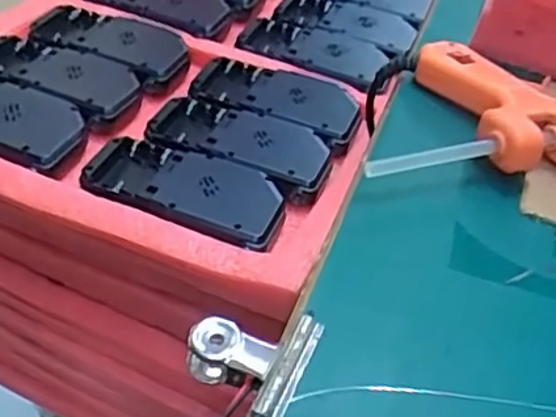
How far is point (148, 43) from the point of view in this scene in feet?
1.840

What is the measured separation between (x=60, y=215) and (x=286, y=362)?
0.653 ft

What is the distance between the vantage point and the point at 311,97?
526 millimetres

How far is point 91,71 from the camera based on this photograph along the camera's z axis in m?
0.526

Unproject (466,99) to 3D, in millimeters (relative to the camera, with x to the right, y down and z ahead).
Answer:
(107, -62, 436)

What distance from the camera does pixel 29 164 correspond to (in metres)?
0.445

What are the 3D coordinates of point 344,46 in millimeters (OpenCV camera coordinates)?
(52, -125, 603)

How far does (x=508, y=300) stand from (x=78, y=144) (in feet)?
0.885

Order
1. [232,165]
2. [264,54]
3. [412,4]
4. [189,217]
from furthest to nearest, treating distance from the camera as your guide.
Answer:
[412,4] → [264,54] → [232,165] → [189,217]

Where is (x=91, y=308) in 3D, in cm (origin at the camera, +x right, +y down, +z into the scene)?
(-12.2, 6.6, 50.1)

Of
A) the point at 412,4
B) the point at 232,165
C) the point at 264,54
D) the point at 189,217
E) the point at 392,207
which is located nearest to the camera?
the point at 392,207

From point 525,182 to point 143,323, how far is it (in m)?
0.250

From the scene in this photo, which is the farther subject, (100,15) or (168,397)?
(100,15)

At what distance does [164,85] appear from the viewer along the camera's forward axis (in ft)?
1.764

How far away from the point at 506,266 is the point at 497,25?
0.204 metres

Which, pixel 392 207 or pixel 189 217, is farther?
pixel 189 217

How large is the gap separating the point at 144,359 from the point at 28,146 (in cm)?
15.1

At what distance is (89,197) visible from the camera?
43.3 cm

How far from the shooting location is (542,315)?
332 millimetres

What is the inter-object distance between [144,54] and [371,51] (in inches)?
6.76

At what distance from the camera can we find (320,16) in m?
0.636

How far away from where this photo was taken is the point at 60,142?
46.1cm

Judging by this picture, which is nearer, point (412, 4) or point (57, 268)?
point (57, 268)
